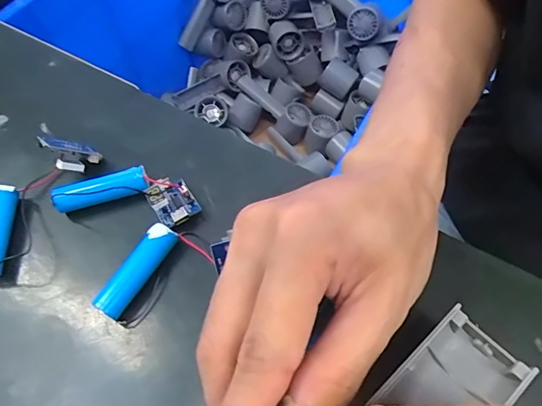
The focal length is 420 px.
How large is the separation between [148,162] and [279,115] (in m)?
0.545

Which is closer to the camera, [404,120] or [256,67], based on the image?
[404,120]

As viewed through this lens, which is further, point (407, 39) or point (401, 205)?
point (407, 39)

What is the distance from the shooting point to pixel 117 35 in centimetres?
68.8

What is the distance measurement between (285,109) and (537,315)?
62.2 centimetres

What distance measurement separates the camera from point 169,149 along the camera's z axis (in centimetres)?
25.6

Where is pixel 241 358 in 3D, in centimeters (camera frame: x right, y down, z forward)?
(-0.9, 4.9, 13.2)

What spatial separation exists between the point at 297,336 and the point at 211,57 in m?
0.774

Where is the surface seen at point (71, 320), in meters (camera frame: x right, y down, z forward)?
(-0.098, 0.058, 0.207)

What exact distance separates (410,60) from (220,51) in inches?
24.30

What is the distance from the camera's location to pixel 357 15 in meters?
0.701

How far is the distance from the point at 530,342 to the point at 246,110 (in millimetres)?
645

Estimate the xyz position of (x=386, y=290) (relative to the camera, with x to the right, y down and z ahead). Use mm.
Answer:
(40, 31, 147)

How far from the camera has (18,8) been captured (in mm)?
522

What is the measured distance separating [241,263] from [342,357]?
0.150ft

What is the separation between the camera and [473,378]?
16.0cm

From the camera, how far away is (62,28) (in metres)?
0.592

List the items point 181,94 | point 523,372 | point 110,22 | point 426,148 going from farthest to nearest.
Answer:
1. point 181,94
2. point 110,22
3. point 426,148
4. point 523,372

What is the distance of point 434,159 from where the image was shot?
196 mm

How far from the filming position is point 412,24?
299mm

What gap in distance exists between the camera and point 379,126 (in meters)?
0.224

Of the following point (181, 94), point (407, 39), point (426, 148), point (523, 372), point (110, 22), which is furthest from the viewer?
point (181, 94)

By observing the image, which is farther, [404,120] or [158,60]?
[158,60]
